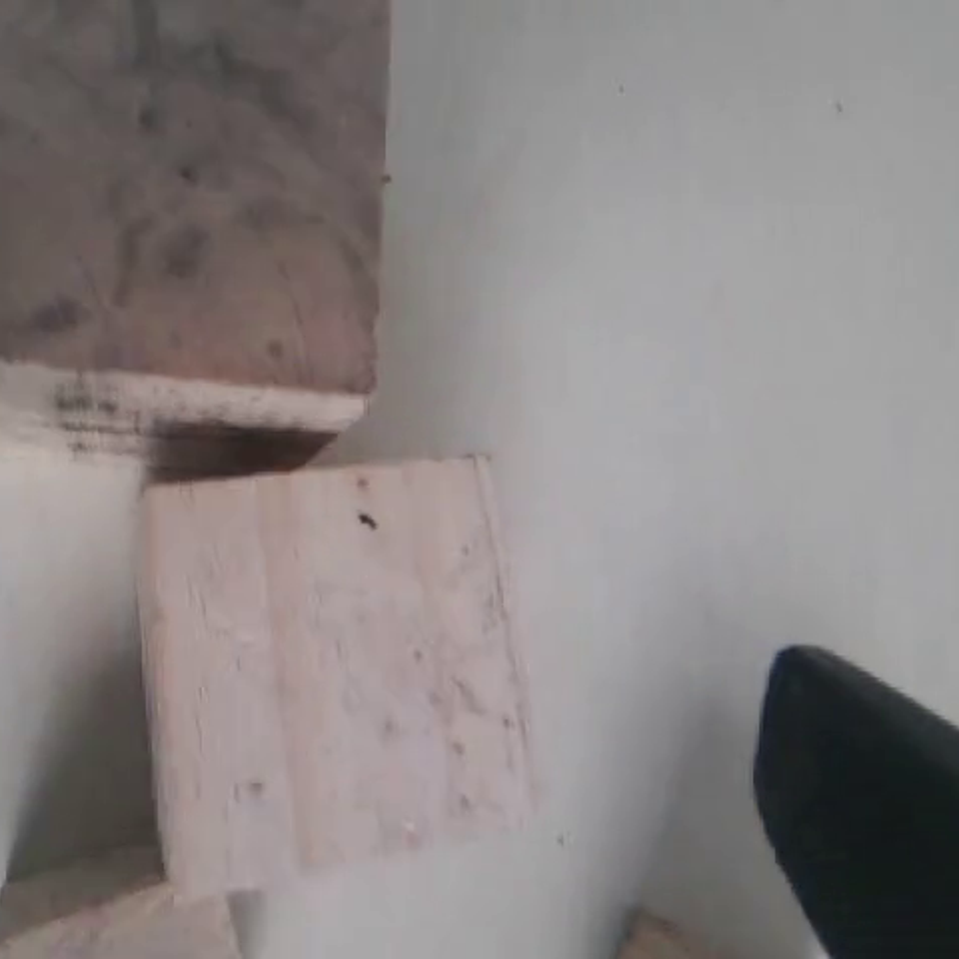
Input: How much farther forward along the approach axis is the point @ (112,910) than the fingertips? A rough figure will do.
Output: 3 cm
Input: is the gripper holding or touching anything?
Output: Nothing that can be seen
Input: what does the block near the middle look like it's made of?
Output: Wood
Input: Give me the range from the camera to the mottled largest cube @ (112,200). A rough figure will do.
Output: 14 cm
Input: Gripper aimed at the point @ (112,910), within 3 cm?
Output: no
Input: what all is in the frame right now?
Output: Several pale and brownish blocks on a light grey-white surface, with a dark gripper finger at the lower right.
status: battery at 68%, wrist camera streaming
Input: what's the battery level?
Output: The battery is at 68%.
